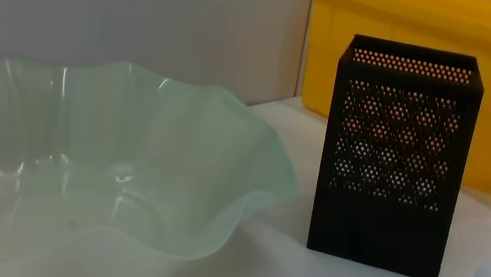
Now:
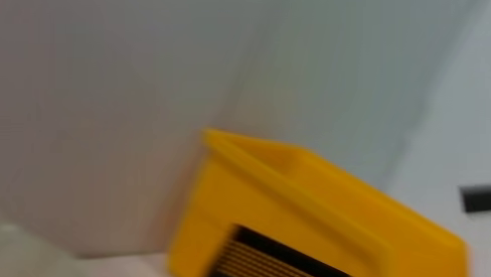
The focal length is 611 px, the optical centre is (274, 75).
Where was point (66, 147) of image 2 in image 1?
[191, 12]
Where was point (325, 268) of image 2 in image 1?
[446, 55]
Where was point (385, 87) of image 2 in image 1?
out of view
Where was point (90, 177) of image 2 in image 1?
[217, 36]
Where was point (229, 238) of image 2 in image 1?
[351, 48]
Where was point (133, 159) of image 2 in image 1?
[250, 15]
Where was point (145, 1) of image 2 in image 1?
out of view
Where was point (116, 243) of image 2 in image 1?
[254, 92]
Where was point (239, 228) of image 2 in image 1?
[357, 36]
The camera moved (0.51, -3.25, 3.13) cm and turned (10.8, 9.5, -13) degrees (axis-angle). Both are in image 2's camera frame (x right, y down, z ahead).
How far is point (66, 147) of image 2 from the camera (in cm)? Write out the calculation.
Same point in image 1: (191, 12)
Lens distortion: small
Corrected for the turn = (191, 12) rotated by (-10.8, -9.5, 13) degrees = (90, 97)
Parallax in y = 97 − 147 = -50 px
Pixels from centre = 97 − 75 = 22 px
Depth = (focal length × move down − pixels from centre × move ahead) / parallax = (611 × (-3.25) − 22 × 3.13) / (-50) = (-1985.75 − 68.86) / (-50) = -2054.61 / (-50) = 41.1 cm
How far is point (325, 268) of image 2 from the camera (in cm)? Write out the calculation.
Same point in image 1: (446, 55)
Lens distortion: small
Corrected for the turn = (446, 55) rotated by (-10.8, -9.5, 13) degrees = (330, 197)
Parallax in y = 197 − 268 = -71 px
Pixels from centre = 197 − 75 = 122 px
Depth = (focal length × move down − pixels from centre × move ahead) / parallax = (611 × (-3.25) − 122 × 3.13) / (-71) = (-1985.75 − 381.86) / (-71) = -2367.61 / (-71) = 33.3 cm
